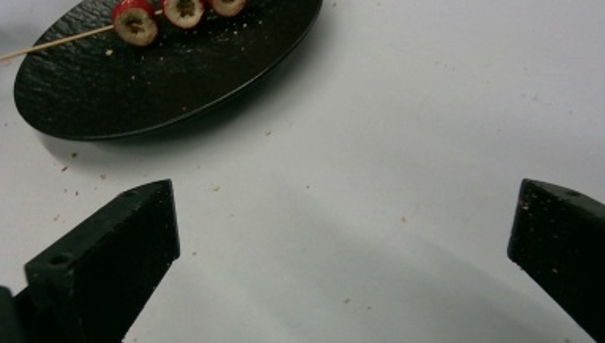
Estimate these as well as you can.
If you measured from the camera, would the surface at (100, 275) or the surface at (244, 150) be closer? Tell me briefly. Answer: Should be the surface at (100, 275).
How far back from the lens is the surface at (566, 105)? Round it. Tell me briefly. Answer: About 15 cm from the camera.
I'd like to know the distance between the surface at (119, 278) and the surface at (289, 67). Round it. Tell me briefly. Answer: 17 cm or so.
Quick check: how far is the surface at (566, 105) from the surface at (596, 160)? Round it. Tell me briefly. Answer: About 3 cm.
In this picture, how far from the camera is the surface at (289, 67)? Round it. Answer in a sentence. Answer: The surface at (289, 67) sits about 21 cm away.
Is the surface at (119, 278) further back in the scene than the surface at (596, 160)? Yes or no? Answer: no
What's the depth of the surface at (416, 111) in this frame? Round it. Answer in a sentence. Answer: That's 17 cm.
